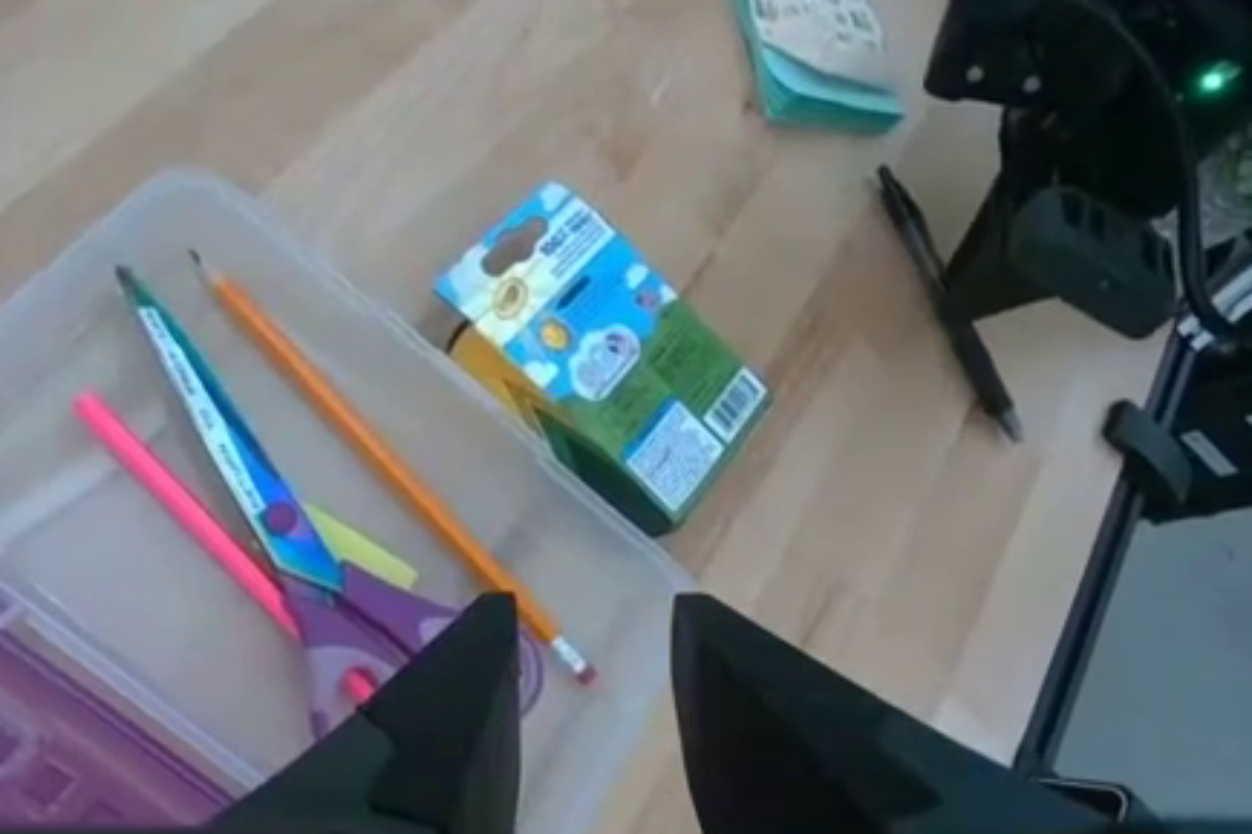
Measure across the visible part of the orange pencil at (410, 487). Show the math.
True span: about 18.8 cm
Opposite edges: (192, 256), (590, 677)
Span in pixels = sqrt((590 - 192)^2 + (677 - 256)^2) = 579 px
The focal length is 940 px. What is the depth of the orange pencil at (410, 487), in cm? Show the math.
Depth = focal length * true span / span in pixels = 940 * 18.8 / 579 = 30.5 cm
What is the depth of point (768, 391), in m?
0.346
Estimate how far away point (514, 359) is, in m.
0.308
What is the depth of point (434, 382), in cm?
29.4
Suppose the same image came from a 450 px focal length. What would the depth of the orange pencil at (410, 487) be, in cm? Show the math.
Depth = focal length * true span / span in pixels = 450 * 18.8 / 579 = 14.6 cm
